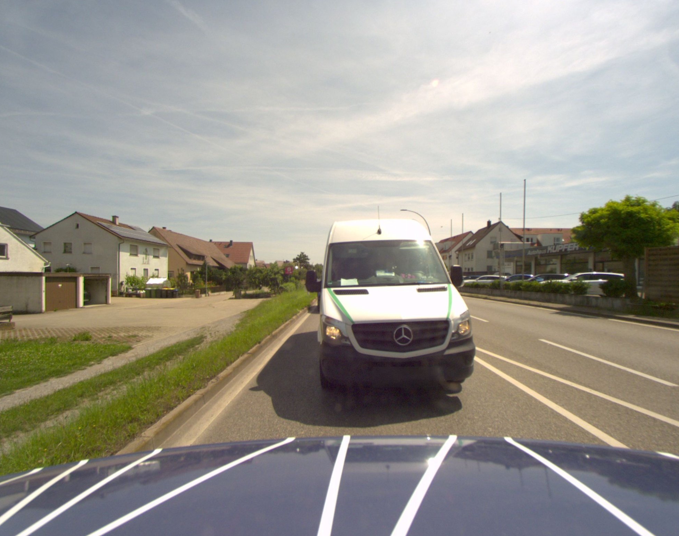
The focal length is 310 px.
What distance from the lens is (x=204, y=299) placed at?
108 ft

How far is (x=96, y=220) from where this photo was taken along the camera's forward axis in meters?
36.9

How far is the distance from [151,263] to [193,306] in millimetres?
20604

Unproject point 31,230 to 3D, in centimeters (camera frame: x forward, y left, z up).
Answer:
(3881, 3678, 441)

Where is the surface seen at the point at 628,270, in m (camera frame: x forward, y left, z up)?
(11.72, -11.07, -0.09)

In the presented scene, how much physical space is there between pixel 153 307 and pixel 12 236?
37.4 feet

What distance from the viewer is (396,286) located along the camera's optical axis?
4.49 metres

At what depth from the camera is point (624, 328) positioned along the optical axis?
8.66m

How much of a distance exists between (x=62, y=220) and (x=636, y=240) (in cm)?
4768

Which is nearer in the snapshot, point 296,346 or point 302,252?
point 296,346

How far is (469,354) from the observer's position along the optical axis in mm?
3514

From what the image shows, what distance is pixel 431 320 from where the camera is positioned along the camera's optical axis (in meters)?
3.57

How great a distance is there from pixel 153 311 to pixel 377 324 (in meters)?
21.8

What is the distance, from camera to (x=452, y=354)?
11.4ft

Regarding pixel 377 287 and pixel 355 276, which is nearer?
pixel 377 287

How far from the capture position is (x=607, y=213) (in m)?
12.0

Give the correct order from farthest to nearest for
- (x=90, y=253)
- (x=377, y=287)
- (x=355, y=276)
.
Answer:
(x=90, y=253) → (x=355, y=276) → (x=377, y=287)

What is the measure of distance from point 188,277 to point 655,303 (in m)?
54.7

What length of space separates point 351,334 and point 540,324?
917 centimetres

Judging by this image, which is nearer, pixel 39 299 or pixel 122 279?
pixel 39 299

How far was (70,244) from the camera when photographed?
3562 cm

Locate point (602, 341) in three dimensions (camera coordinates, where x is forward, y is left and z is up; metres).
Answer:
(7.18, -6.21, -1.75)

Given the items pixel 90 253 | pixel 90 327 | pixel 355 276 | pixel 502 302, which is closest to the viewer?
pixel 355 276
